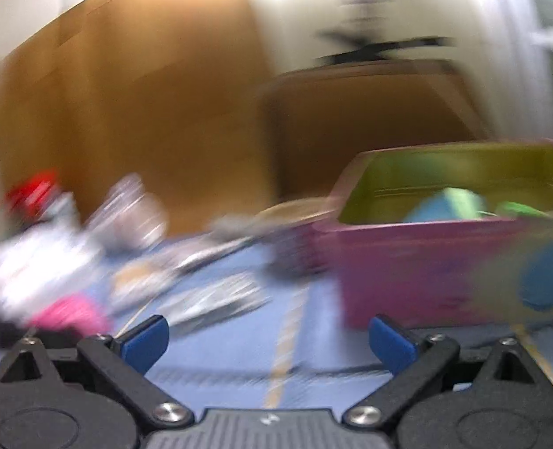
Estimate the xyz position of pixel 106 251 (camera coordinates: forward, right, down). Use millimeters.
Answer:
(523, -298, 44)

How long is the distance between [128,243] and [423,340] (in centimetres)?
50.7

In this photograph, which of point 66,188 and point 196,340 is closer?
point 196,340

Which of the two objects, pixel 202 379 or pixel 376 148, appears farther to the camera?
pixel 376 148

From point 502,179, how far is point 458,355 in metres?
0.424

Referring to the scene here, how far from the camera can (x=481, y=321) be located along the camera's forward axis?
16.9 centimetres

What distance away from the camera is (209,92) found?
0.530 meters

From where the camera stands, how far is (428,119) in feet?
1.475

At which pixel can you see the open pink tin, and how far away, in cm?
(430, 275), 17.3 cm

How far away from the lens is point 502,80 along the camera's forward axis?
45.5 cm

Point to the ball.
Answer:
(68, 314)

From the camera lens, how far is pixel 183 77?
52.5 cm

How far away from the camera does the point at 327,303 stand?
243 mm

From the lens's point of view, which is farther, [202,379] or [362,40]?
[362,40]

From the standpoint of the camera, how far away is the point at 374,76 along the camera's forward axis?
18.23 inches

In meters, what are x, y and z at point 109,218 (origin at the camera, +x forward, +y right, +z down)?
(0.527, -0.294, -0.013)

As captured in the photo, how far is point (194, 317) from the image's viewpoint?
0.799 ft

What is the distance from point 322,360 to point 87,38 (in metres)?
0.697

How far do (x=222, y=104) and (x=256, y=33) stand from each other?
0.452ft
